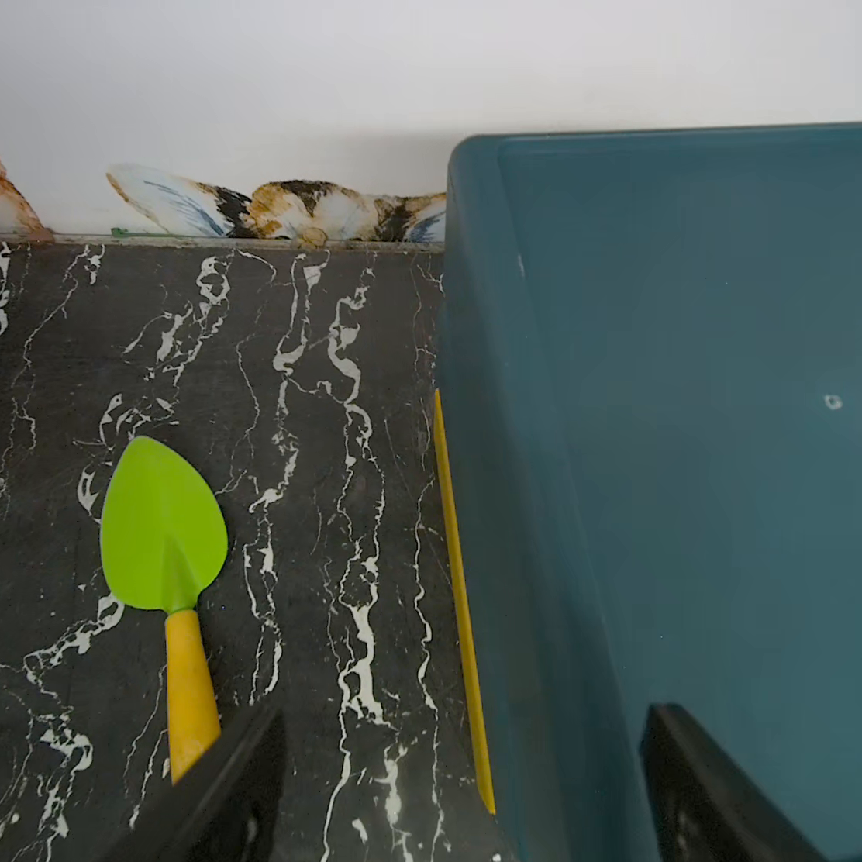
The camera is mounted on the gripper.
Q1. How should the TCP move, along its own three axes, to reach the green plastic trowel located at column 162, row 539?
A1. Left: 188 mm, down: 110 mm and forward: 199 mm

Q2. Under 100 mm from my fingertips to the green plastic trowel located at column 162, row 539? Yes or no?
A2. No

